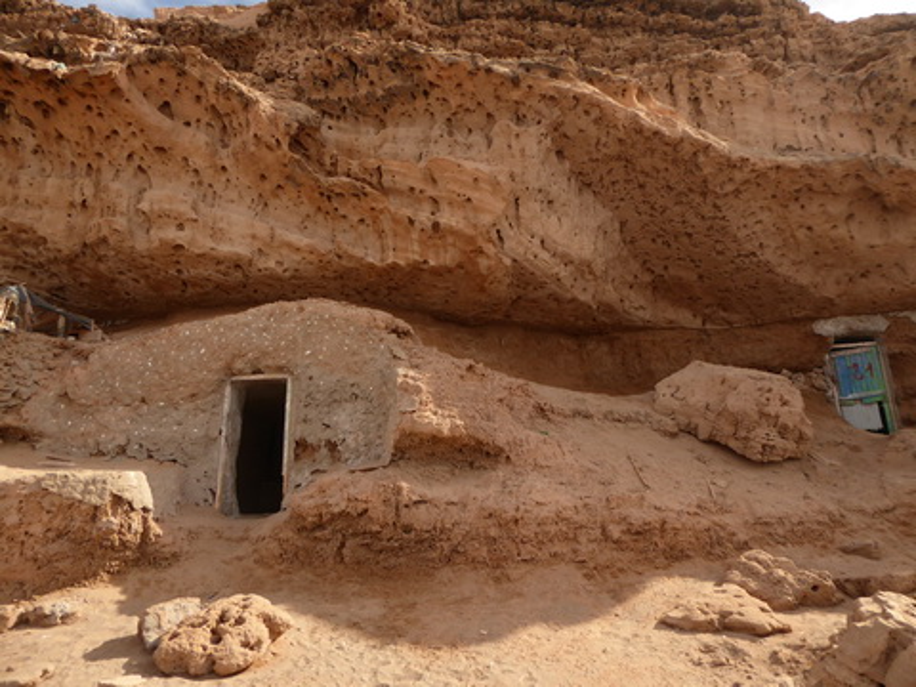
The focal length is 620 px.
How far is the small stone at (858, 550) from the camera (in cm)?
537.5
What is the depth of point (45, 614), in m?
3.887
